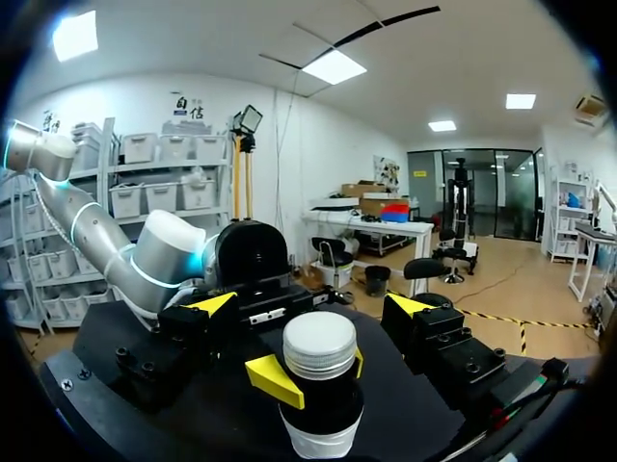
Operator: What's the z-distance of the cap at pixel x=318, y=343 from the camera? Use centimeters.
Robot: 8.6 centimeters
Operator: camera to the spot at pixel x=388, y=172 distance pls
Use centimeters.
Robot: 430.8 centimeters
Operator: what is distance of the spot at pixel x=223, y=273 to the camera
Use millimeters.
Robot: 166 millimeters
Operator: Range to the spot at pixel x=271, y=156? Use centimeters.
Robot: 238.1 centimeters
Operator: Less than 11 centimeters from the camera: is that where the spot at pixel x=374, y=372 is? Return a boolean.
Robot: false
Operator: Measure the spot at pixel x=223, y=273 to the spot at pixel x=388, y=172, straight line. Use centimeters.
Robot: 470.3 centimeters
